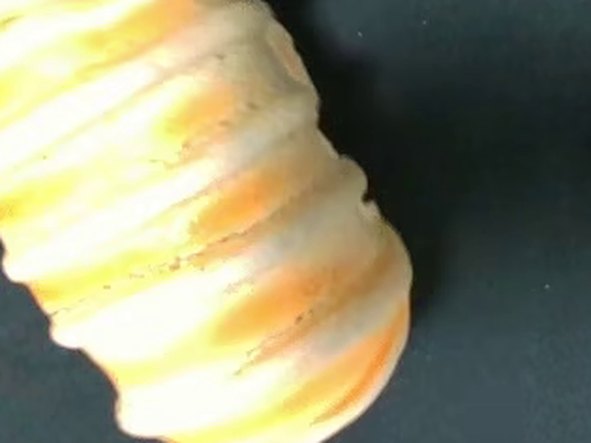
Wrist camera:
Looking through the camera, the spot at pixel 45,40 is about 7 in away.
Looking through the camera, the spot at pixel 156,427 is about 7 in away.
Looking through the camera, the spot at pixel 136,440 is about 9 in away.
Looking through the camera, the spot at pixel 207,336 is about 7 in away.
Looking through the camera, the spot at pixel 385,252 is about 8 in away.
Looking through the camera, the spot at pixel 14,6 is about 7 in away.
